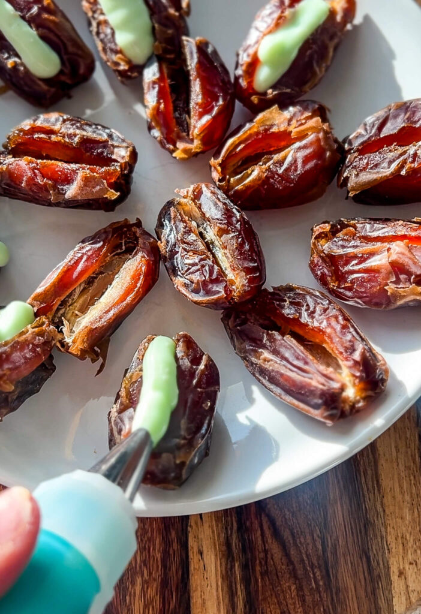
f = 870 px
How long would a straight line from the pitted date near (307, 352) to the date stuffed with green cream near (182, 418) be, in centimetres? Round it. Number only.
4
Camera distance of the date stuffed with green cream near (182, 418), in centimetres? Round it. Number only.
22
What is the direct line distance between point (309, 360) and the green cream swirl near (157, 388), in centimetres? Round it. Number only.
4
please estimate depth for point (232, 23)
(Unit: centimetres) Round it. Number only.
26
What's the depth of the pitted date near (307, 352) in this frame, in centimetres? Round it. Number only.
23
